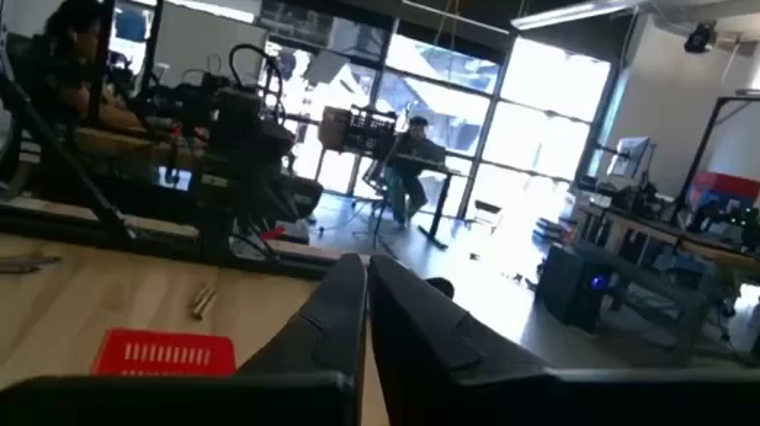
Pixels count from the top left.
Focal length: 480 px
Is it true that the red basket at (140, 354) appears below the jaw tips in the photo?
Yes.
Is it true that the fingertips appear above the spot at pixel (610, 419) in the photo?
Yes.
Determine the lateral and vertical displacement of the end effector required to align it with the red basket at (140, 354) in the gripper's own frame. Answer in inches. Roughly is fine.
Left by 7 inches, down by 9 inches.
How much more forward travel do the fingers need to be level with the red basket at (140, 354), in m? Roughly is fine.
0.25 meters.
